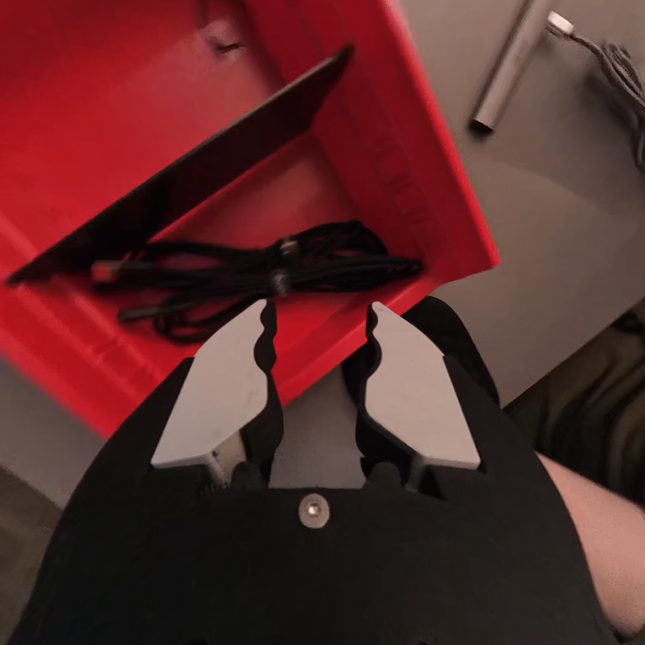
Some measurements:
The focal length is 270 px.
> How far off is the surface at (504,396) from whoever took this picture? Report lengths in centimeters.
about 30.7 cm
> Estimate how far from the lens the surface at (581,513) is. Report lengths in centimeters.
about 22.1 cm
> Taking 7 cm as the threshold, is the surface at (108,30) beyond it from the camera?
yes
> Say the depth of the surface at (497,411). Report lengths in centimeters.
about 7.3 cm
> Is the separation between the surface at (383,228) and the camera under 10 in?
yes
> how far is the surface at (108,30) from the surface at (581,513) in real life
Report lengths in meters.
about 0.487 m
